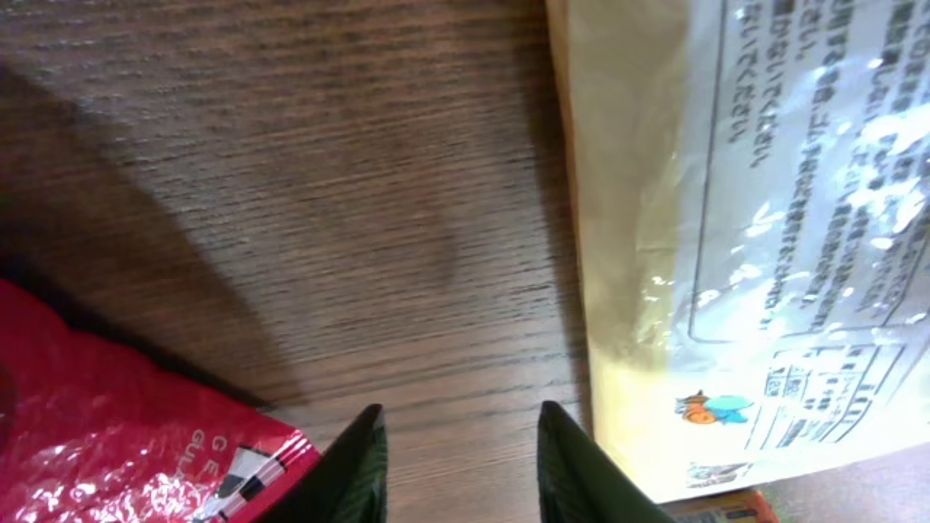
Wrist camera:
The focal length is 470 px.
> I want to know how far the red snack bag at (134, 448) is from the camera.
3.4 in
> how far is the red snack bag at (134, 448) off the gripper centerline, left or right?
Left by 2.3 in
